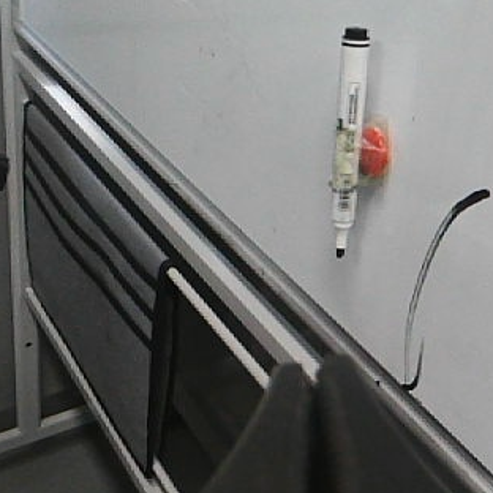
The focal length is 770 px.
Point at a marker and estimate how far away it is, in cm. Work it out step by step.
Location: (354, 38)
Edges: (339, 256), (357, 26)
Apparent size = √((357 - 339)² + (256 - 26)²) = 231 px
Real size ≈ 13.3 cm
Distance from the camera = focal length · real size / apparent size = 770 · 13.3 / 231 = 44.3 cm
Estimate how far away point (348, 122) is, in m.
0.434
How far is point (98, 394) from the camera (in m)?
0.958
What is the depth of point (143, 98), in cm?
69.7
